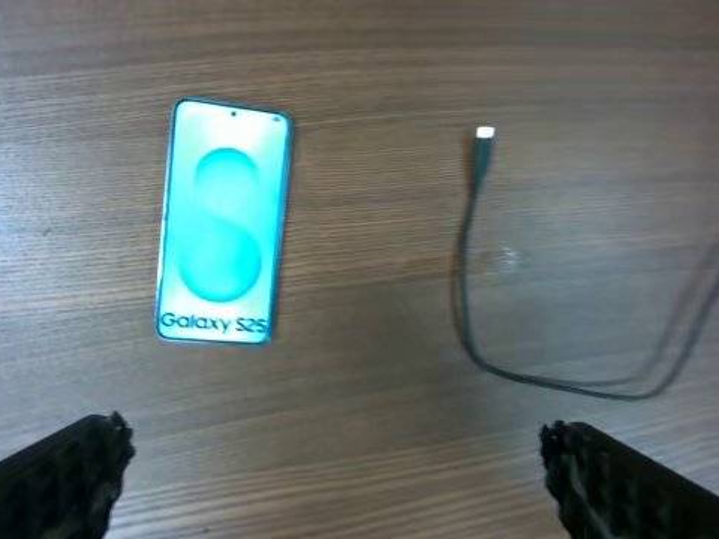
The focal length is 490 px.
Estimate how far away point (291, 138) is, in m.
0.303
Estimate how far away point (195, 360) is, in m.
0.307
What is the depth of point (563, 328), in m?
0.367
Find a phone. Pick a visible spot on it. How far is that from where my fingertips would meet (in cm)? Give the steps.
Where the fingertips would meet: pixel (339, 442), depth: about 9.5 cm
Phone: pixel (228, 159), depth: about 29.2 cm
Ahead = object depth - fingertip depth = 29.2 - 9.5 = 19.7 cm
Right of the fingertips: about -6.9 cm
Down from the fingertips: about -10.1 cm
Total distance = sqrt(ahead^2 + right^2 + down^2) = sqrt(19.7^2 + (-6.9)^2 + (-10.1)^2) = 23.2 cm
